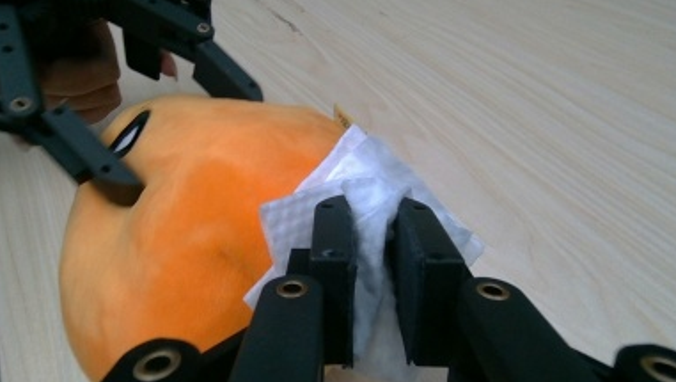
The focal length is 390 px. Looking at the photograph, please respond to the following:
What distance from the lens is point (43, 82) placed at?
0.587 feet

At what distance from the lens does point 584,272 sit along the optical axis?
0.629ft

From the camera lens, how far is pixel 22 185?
244 mm

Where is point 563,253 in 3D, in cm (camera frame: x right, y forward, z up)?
(11.6, 19.9, -3.2)

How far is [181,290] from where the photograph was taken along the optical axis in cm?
9.7

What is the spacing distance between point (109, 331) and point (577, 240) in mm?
214

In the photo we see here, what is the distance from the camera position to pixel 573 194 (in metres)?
0.22

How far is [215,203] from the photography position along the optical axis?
10.8 cm

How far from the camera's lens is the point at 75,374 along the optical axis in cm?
16.9

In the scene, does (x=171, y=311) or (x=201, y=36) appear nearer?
(x=171, y=311)

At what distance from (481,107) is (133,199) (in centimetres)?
23.3

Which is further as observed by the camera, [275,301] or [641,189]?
[641,189]

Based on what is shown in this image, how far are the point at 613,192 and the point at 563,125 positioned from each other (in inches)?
2.34

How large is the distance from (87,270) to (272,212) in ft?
0.27

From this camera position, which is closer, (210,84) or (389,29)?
(210,84)

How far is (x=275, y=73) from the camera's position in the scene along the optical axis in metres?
0.31

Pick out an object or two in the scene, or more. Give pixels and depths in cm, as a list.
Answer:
- folded white wipe (373, 187): 9.6 cm

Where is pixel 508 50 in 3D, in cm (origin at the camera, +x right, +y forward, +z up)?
(14.1, 32.2, 11.6)
